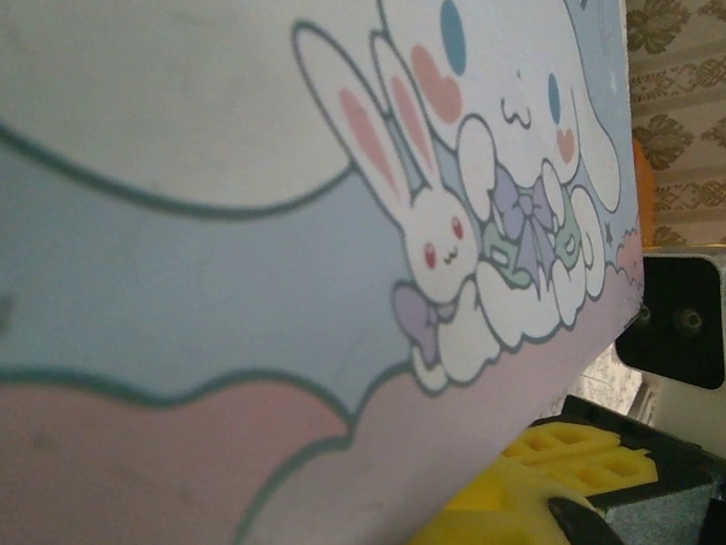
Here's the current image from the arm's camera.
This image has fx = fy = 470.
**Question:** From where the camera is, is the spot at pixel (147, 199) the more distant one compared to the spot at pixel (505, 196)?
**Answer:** no

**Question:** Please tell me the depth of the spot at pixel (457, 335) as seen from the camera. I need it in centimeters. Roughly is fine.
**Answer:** about 7 centimeters

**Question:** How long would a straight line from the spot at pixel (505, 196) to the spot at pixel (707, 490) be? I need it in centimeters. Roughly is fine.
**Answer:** about 10 centimeters

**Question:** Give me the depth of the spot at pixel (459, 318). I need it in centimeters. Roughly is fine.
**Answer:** about 7 centimeters

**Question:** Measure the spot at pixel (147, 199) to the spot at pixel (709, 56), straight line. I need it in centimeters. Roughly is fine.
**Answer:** about 70 centimeters

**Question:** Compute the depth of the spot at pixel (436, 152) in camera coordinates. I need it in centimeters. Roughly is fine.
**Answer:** about 7 centimeters

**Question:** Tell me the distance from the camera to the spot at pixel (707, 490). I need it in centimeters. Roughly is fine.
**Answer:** about 12 centimeters

